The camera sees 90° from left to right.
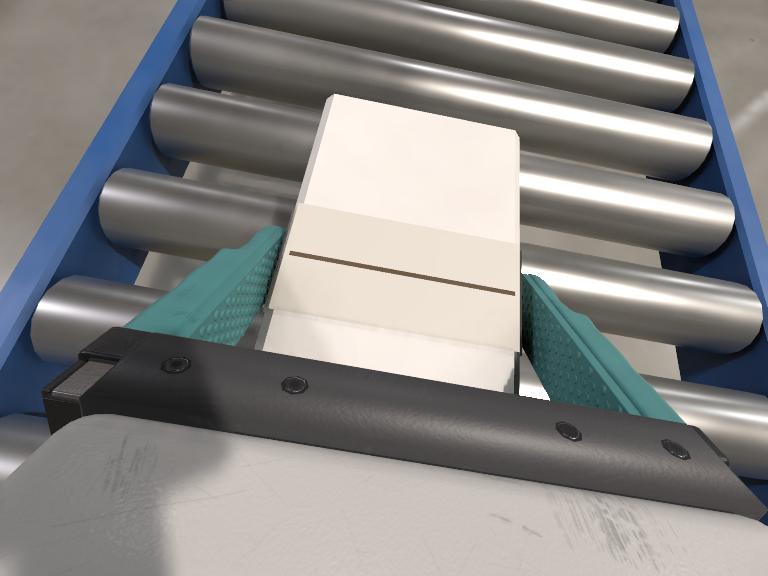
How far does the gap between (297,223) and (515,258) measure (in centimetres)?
9.2

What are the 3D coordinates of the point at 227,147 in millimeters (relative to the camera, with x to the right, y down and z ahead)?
(-106, -95, 260)

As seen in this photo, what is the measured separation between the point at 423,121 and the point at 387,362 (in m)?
0.12

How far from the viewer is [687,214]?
0.27 metres

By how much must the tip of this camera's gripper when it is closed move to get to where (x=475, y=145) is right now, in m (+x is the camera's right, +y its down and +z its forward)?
(0.036, -0.062, 0.001)

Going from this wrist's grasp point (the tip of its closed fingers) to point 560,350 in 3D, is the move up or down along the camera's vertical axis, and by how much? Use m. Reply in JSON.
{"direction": "down", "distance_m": 0.029}

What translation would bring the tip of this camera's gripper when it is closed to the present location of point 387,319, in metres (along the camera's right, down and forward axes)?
(-0.007, 0.019, -0.040)

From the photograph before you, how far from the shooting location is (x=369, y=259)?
155mm

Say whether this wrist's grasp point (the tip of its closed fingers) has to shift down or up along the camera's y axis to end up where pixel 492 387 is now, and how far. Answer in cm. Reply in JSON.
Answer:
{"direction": "down", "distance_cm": 4.3}

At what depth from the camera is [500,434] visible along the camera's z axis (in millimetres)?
66

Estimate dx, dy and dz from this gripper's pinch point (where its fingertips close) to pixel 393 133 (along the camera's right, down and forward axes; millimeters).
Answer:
(-4, -67, -2)

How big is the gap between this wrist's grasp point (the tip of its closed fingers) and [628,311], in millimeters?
154

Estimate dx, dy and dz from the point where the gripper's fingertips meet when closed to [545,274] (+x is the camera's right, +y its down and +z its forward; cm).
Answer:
(9.0, -0.1, 4.9)

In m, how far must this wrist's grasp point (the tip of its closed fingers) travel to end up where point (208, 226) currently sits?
0.12

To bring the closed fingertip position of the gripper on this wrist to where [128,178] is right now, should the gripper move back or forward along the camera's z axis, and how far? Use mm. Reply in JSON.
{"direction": "forward", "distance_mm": 42}

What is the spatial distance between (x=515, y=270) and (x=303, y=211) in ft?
0.30

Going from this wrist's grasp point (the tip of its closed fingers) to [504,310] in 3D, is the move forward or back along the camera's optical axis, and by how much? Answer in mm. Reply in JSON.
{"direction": "back", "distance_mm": 33}

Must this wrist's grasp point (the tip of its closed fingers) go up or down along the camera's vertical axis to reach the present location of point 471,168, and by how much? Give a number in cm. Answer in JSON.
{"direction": "up", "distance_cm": 4.9}

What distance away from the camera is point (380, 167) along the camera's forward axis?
0.572 ft

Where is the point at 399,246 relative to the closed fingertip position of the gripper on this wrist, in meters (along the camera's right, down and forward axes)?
(-0.002, -0.010, -0.027)
